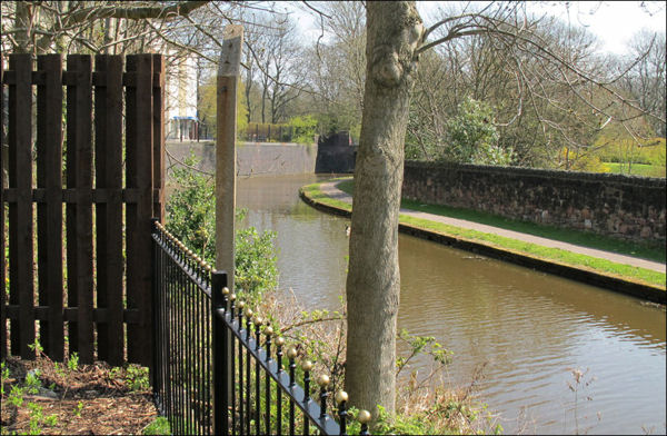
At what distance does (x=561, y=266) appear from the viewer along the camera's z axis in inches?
526

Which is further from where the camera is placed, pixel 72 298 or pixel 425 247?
pixel 425 247

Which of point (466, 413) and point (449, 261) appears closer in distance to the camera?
point (466, 413)

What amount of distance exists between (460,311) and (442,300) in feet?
2.38

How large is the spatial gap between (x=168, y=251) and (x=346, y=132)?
53.0 m

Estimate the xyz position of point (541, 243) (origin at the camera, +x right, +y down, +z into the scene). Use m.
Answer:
(4.80, 0.58, 16.23)

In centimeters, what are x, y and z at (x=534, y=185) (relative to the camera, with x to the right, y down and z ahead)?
(561, -92, 1972)

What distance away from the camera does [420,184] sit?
26.6 metres

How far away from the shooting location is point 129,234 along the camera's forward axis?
4863 millimetres

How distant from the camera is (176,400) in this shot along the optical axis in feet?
12.5

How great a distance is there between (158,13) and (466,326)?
5.79 m

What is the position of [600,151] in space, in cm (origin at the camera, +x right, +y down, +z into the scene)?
(977, -242, 2575)

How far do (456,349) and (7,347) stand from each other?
5.33 metres

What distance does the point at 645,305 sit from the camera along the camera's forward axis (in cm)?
1103

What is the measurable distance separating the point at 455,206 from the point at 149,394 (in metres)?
20.3

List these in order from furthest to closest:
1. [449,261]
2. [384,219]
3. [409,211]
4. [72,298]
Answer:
[409,211] > [449,261] > [72,298] > [384,219]

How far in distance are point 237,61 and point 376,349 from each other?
2084 mm

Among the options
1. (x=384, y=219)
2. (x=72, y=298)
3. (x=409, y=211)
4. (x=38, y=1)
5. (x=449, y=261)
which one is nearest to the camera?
(x=384, y=219)

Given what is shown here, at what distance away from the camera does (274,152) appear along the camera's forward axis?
50.2 m

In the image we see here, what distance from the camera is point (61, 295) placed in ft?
16.1

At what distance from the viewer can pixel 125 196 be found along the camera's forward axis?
485 centimetres

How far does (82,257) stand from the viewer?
4.87m

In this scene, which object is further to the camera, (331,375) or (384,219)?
(331,375)
